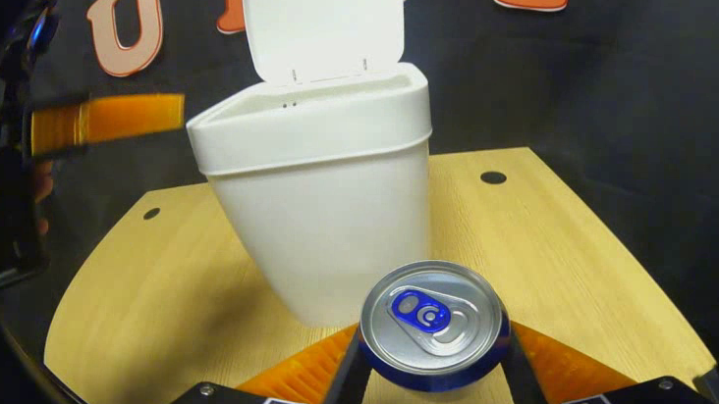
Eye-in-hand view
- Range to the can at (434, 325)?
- 4.5 inches.
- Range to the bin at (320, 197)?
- 9.2 inches.
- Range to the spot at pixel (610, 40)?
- 15.6 inches.
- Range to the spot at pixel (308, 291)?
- 12.2 inches.
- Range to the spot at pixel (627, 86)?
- 16.5 inches.
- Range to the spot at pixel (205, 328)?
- 14.2 inches.
